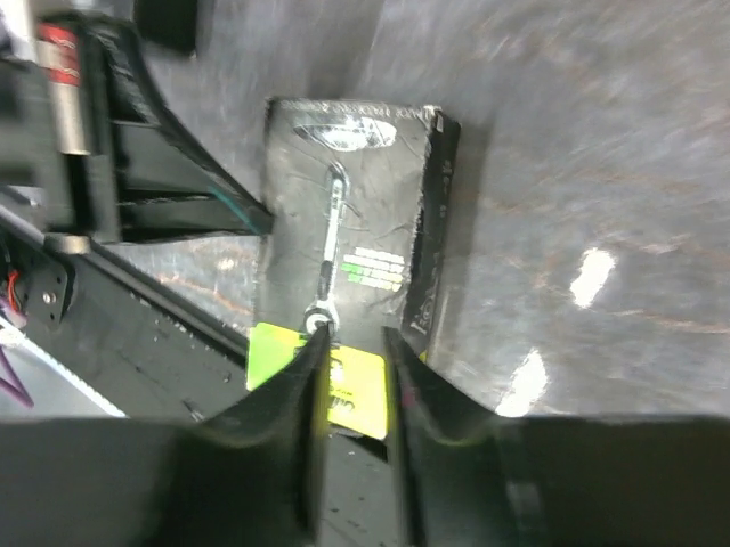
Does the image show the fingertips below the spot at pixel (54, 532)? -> no
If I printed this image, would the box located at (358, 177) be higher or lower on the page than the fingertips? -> higher
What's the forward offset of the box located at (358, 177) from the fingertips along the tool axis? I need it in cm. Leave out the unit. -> 11.0
